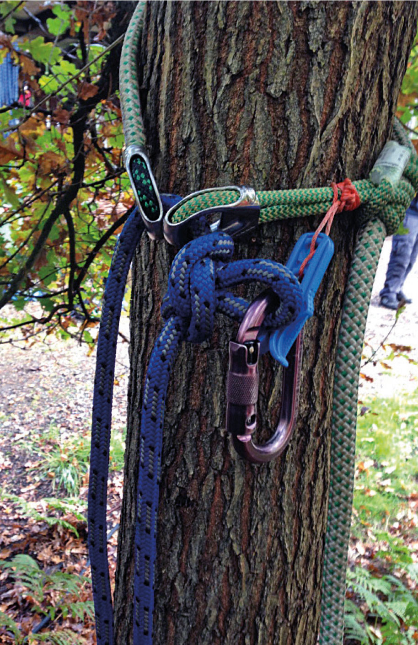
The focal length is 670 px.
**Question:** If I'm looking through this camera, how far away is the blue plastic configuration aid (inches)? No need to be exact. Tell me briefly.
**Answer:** Depth: 18 inches.

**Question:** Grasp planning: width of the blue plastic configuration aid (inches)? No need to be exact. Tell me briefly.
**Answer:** Somewhere near 1 inch.

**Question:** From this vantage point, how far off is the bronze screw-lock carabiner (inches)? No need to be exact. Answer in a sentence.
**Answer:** I'd say 17 inches.

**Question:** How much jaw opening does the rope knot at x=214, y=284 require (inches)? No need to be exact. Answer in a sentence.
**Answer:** It's about 3 inches across.

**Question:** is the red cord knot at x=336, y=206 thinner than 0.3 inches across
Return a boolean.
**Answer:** false

